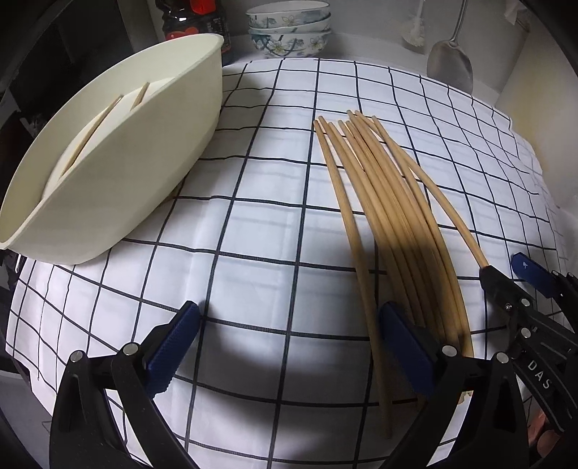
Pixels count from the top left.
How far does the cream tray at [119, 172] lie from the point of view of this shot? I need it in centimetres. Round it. 8 centimetres.
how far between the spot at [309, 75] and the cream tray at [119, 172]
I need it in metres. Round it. 0.23 metres.
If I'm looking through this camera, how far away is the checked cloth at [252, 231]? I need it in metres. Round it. 0.13 metres.
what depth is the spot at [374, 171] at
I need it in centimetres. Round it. 15 centimetres.
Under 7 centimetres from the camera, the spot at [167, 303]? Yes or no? No.
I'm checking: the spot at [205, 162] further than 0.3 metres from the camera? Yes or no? No.
